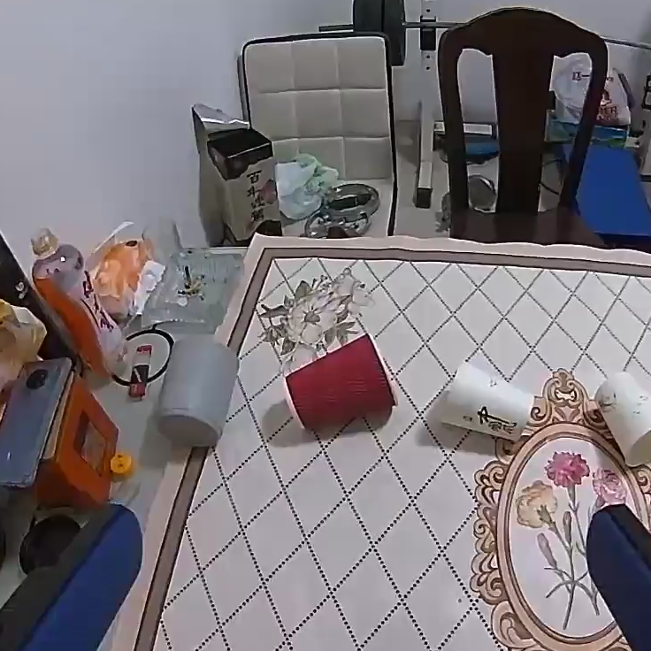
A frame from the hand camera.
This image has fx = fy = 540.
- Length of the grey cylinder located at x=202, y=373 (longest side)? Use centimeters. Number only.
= 13.1
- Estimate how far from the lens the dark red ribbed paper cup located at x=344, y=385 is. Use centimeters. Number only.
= 57.3
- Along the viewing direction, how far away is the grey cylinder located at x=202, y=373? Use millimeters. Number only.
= 590
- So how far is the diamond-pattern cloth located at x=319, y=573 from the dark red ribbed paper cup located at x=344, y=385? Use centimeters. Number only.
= 19.7
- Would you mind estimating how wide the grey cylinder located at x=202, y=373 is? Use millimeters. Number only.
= 80
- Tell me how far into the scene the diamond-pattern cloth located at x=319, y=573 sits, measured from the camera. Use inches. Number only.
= 19.9
